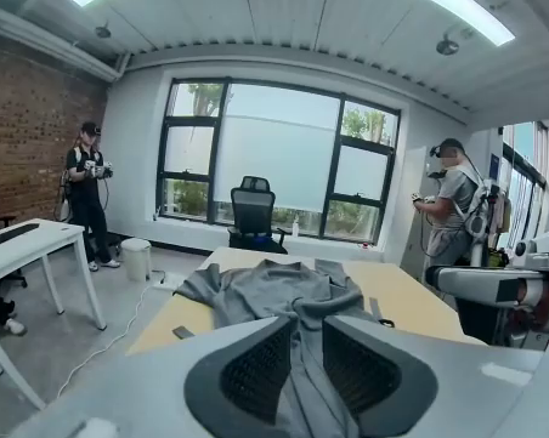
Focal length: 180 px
Input: distance camera the surface at (323, 157)
Use meters. Reply in plain English.
Output: The range from the camera to the surface at (323, 157) is 2.4m.
Input: Tell me how far it is between the surface at (272, 58) and the grey garment @ (277, 285). Use meters. Reply in plain English.
Output: A straight line from the surface at (272, 58) to the grey garment @ (277, 285) would be 2.5m long.
Input: How far away does the surface at (202, 149) sit from the point where this was shot? Use meters. Reply in plain English.
Output: The surface at (202, 149) sits 2.6m from the camera.
